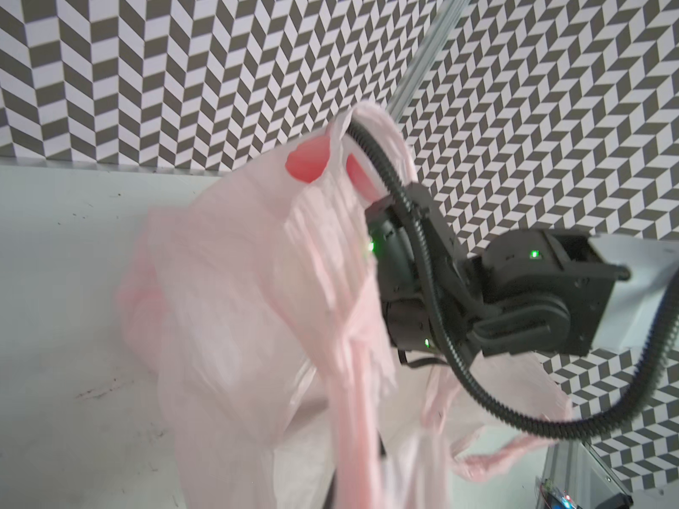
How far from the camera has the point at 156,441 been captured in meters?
0.241

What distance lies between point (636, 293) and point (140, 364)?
372 millimetres

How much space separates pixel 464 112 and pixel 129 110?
1.944ft

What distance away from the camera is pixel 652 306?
129 millimetres

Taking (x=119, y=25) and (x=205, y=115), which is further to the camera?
(x=205, y=115)

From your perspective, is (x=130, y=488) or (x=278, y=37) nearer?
(x=130, y=488)

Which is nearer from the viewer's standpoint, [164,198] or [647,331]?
[647,331]

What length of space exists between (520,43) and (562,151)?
7.94 inches

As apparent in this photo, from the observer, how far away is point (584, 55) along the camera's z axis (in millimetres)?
484

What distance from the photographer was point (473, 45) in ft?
1.925

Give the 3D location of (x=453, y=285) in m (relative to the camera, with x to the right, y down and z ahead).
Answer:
(0.074, 0.019, 0.179)

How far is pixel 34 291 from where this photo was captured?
273 millimetres

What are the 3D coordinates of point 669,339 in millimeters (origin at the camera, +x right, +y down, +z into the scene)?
(143, 34, 115)

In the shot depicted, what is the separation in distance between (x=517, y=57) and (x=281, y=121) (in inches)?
17.75

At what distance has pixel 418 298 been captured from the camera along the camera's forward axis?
195 mm

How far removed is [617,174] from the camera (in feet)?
1.567

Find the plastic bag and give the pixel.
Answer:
(247, 286)

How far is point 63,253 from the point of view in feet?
1.002
